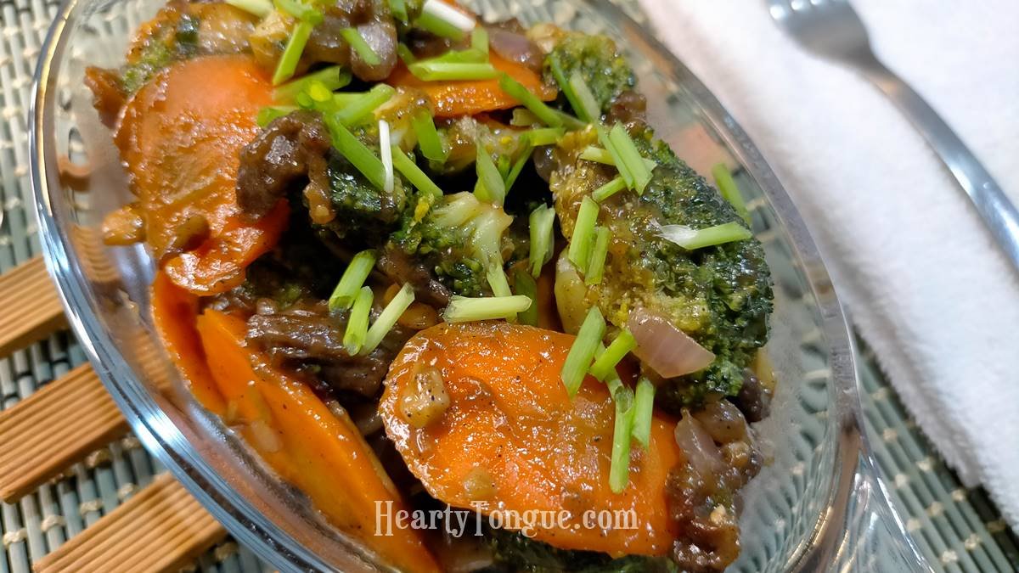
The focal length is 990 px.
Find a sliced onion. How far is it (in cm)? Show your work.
Location: (667, 345)
Opposite edges: (628, 320), (703, 368)
Size in pixels = √((703 − 628)² + (368 − 320)²) = 89 px
Real size ≈ 1.5 cm
Distance = focal length × real size / size in pixels = 990 × 1.5 / 89 = 16.7 cm
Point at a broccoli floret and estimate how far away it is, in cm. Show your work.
Location: (671, 269)
Opposite edges: (587, 132), (742, 381)
Size in pixels = √((742 − 587)² + (381 − 132)²) = 293 px
Real size ≈ 5.3 cm
Distance = focal length × real size / size in pixels = 990 × 5.3 / 293 = 17.9 cm
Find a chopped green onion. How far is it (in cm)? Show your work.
Location: (622, 440)
Opposite edges: (617, 492), (626, 386)
Size in pixels = √((626 − 617)² + (492 − 386)²) = 106 px
Real size ≈ 1.7 cm
Distance = focal length × real size / size in pixels = 990 × 1.7 / 106 = 15.9 cm
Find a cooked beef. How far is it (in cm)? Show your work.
Location: (282, 161)
Opposite edges: (240, 207), (321, 120)
Size in pixels = √((321 − 240)² + (207 − 120)²) = 119 px
Real size ≈ 2.0 cm
Distance = focal length × real size / size in pixels = 990 × 2.0 / 119 = 16.6 cm
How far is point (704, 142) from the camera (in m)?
0.224
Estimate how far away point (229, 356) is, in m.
0.176
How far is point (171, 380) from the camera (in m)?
0.183
